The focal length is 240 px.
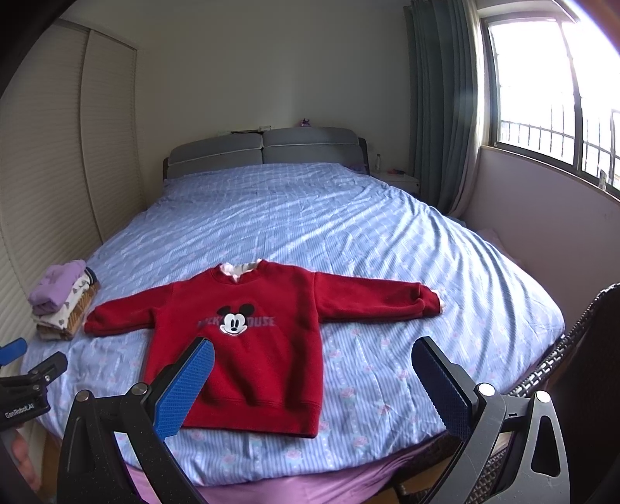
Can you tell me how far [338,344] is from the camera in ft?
1.43

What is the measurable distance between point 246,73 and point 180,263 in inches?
84.07

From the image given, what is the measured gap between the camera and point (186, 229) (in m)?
0.88

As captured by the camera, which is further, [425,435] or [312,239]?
[312,239]

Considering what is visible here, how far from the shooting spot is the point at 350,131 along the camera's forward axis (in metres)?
1.98

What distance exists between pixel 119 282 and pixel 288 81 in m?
2.24

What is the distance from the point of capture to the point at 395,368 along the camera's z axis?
1.242 feet

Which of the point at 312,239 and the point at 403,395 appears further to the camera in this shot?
the point at 312,239

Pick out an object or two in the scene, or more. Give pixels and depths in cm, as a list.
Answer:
- blue striped sheet [387, 240]: 74.6 cm

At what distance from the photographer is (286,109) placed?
6.390 feet

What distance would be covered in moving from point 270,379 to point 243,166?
1.77 meters

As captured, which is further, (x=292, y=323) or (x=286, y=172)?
(x=286, y=172)

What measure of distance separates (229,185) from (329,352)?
140.0 cm

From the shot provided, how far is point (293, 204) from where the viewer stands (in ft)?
3.57

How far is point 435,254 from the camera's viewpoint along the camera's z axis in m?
0.66

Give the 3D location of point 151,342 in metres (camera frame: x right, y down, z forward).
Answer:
(-0.331, 0.155, 0.387)

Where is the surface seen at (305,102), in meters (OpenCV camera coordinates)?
(-0.073, -1.602, 1.935)

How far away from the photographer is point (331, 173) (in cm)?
160.6
